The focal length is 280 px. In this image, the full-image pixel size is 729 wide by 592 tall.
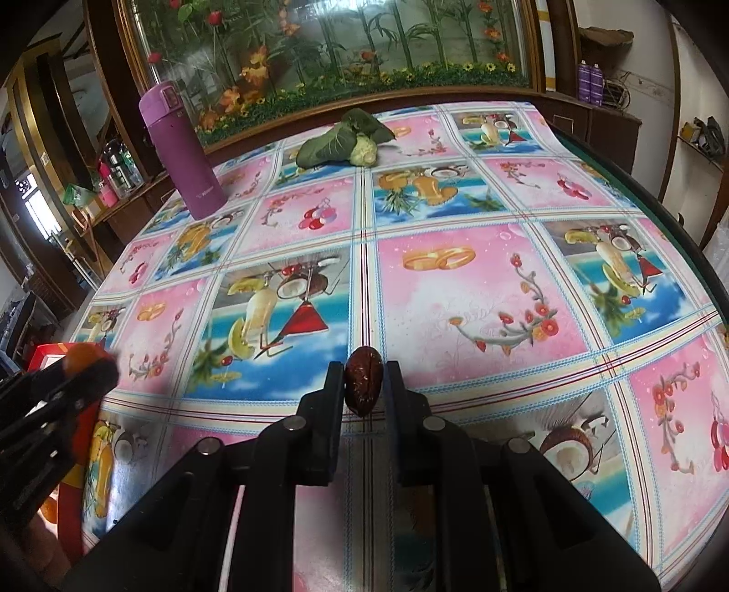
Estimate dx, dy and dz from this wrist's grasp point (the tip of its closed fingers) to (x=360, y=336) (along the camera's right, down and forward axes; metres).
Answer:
(-0.002, -0.014, 0.041)

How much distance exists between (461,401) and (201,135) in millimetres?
1535

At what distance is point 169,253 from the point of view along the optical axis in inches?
12.91

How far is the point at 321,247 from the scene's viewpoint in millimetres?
238

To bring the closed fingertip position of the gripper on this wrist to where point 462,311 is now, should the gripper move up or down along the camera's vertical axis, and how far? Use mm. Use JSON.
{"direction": "up", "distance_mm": 30}

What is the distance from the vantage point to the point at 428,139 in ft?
1.210

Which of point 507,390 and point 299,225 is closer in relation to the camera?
point 507,390

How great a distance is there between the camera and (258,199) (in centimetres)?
35.6

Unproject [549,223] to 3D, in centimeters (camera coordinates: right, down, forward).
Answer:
(16.7, -6.8, 20.2)

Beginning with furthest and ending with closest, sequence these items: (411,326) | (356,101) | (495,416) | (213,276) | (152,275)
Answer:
(356,101), (152,275), (213,276), (411,326), (495,416)

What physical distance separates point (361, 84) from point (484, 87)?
537mm

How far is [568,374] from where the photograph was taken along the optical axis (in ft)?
0.395

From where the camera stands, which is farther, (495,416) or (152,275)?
(152,275)

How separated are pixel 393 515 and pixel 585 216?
290 millimetres

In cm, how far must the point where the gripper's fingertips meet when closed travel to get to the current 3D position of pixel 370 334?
4.4

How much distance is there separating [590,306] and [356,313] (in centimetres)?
16.2

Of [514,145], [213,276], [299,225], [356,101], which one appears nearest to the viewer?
[213,276]

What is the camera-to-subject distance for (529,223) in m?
0.206

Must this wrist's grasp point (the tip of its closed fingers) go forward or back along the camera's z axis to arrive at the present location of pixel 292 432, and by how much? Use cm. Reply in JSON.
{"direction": "back", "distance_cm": 5.9}

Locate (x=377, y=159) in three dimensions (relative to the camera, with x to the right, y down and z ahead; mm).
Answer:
(23, -197, 356)

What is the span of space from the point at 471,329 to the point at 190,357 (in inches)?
8.02

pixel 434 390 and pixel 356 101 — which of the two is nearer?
pixel 434 390

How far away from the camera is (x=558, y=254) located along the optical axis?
0.581 ft

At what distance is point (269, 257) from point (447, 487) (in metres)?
0.236

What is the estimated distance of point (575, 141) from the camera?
1.026 feet

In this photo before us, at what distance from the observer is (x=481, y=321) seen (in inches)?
6.21

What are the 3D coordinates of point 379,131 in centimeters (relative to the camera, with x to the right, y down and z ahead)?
(2.5, -22.6, 32.7)
